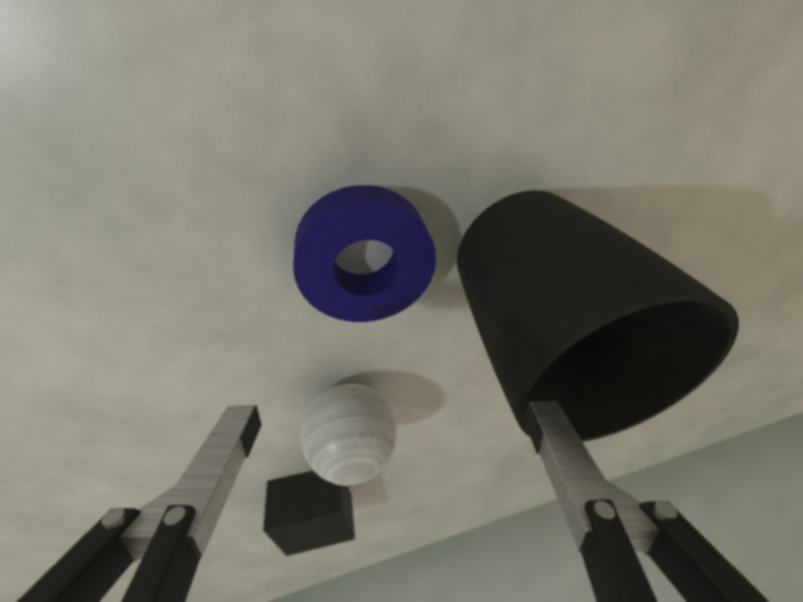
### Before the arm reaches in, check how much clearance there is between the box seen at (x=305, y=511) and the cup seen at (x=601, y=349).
19.7 cm.

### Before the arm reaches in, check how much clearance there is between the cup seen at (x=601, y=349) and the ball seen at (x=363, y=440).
8.1 cm.

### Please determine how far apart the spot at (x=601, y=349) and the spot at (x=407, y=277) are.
10.6 cm.

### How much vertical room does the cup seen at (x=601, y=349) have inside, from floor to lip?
9.2 cm.

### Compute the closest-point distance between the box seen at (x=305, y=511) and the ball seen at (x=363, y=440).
6.7 cm.

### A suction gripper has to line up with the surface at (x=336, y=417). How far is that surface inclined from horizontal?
78°.

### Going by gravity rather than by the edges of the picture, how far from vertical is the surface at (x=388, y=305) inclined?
90°.

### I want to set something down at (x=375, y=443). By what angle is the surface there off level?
48°.

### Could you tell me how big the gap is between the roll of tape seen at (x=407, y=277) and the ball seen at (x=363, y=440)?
5.5 cm.

